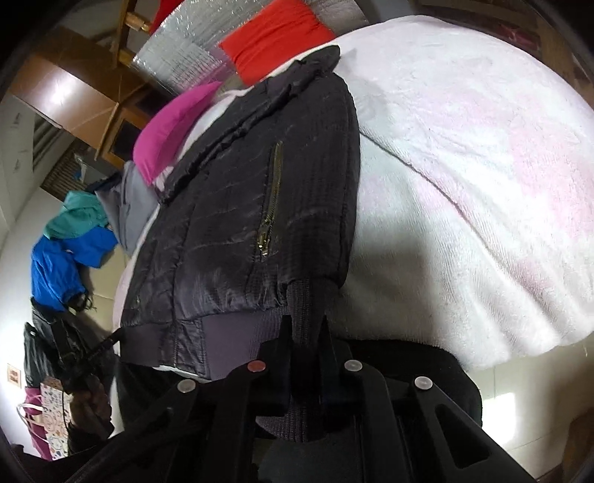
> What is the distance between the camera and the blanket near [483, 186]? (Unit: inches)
4.3in
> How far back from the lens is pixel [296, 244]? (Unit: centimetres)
13.4cm
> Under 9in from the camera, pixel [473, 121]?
yes
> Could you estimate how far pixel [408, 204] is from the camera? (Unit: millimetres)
140mm
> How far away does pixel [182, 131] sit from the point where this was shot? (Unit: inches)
23.0in
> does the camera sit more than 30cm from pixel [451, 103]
no
